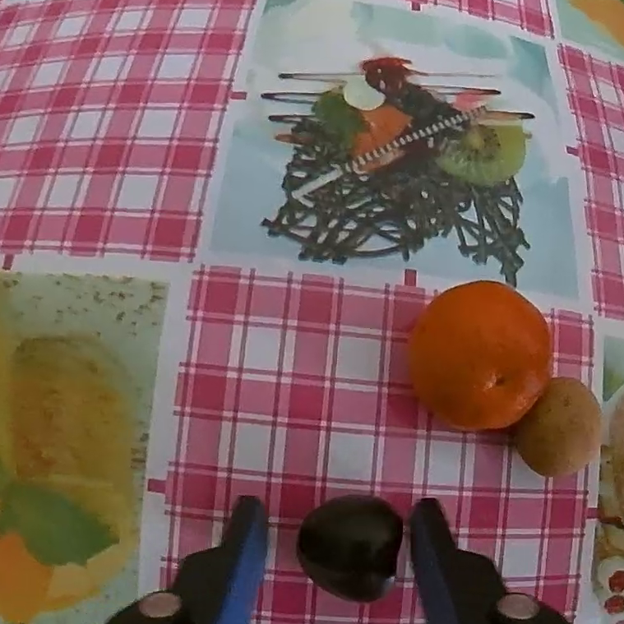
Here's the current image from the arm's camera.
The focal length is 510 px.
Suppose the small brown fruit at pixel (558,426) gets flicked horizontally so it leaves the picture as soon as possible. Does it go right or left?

right

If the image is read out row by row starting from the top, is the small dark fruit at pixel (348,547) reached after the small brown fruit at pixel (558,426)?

yes

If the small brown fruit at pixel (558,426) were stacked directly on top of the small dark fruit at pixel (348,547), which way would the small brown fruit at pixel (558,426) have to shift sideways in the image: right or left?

left

